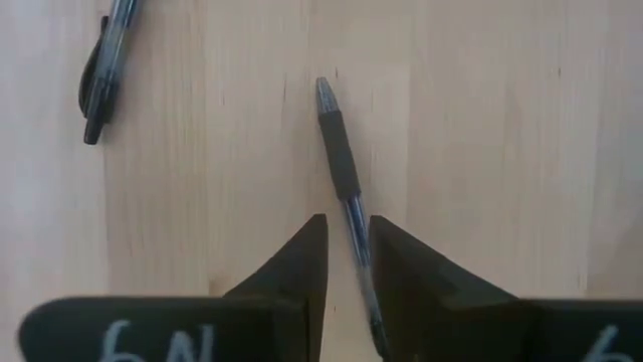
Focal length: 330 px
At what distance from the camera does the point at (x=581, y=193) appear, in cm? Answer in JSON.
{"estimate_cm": 16}
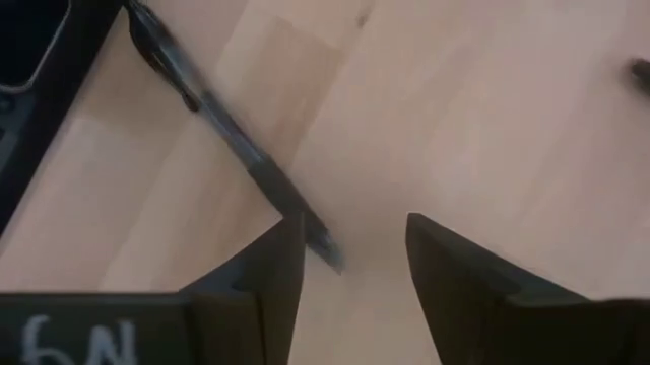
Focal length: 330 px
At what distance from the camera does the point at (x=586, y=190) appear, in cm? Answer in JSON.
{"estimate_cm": 14}
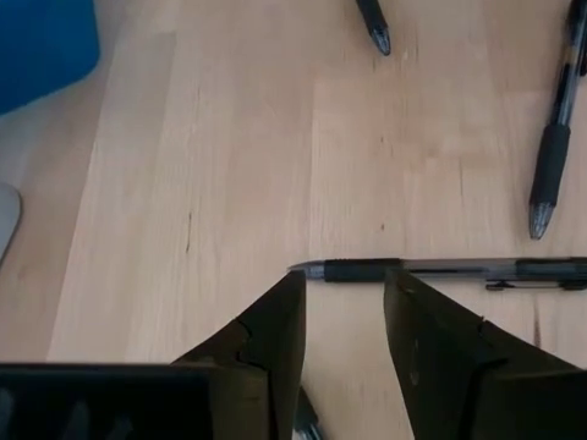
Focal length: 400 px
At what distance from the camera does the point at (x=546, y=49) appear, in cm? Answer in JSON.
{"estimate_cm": 20}
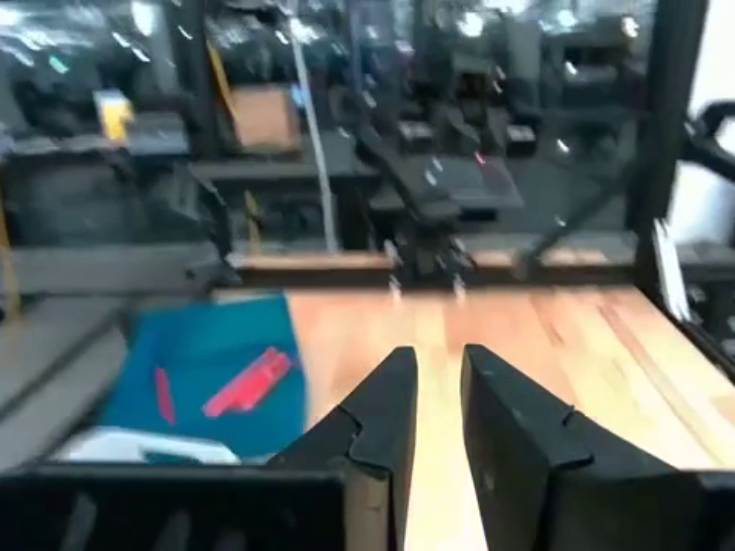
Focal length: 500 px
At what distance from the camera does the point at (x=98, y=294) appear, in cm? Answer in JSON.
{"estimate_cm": 295}
